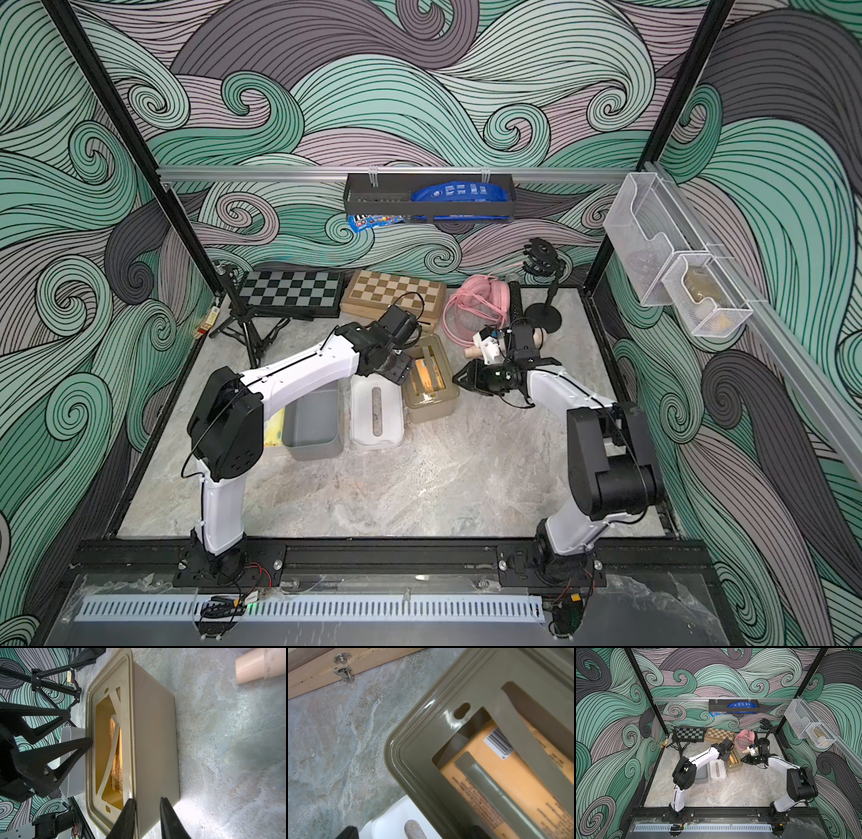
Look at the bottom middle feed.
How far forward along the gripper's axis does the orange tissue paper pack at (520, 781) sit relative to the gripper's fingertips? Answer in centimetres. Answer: 0.7 cm
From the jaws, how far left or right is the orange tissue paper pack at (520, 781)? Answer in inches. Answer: 2.6 in to the right
